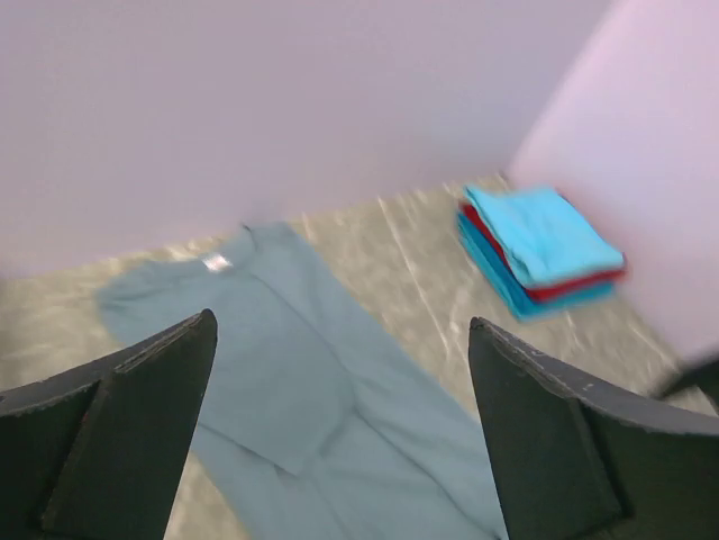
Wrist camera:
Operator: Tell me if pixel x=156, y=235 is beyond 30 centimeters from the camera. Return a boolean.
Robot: True
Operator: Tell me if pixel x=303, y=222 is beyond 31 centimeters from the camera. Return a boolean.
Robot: True
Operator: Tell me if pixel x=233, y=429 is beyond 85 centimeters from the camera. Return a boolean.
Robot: False
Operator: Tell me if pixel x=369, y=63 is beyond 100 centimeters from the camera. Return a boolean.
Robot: False
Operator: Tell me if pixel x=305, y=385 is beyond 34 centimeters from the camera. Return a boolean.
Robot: True
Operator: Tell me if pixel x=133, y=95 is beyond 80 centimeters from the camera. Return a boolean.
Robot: False
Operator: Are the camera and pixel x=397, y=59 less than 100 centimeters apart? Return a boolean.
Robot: True
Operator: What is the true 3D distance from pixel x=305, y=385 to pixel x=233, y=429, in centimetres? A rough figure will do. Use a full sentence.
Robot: In the real scene, pixel x=305, y=385 and pixel x=233, y=429 are separated by 9 centimeters, point to point.
